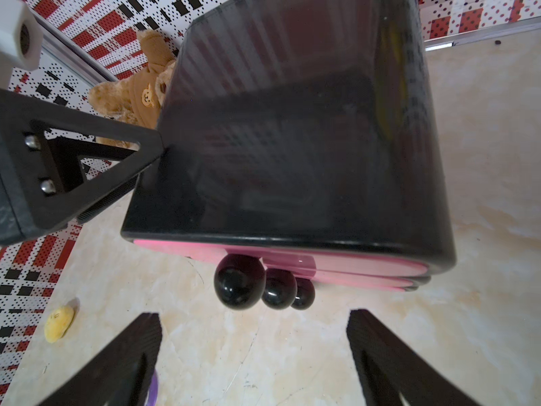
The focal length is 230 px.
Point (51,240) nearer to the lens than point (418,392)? No
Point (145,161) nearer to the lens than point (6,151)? No
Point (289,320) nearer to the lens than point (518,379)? No
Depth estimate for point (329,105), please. Around 117mm
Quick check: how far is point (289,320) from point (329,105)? Around 228mm
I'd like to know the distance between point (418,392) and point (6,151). Around 179mm
